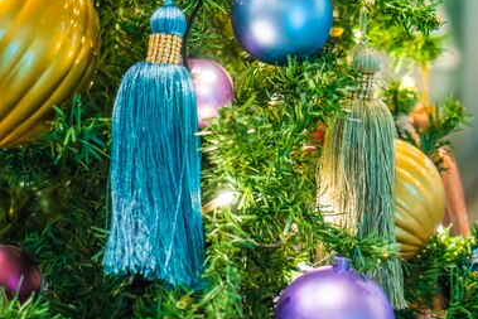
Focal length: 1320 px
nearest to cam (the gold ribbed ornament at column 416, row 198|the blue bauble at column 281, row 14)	The blue bauble
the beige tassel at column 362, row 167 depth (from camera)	87 cm
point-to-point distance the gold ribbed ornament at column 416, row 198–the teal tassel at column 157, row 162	24 cm
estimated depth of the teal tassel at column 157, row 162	78 cm
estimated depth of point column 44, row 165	88 cm
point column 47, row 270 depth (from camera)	87 cm
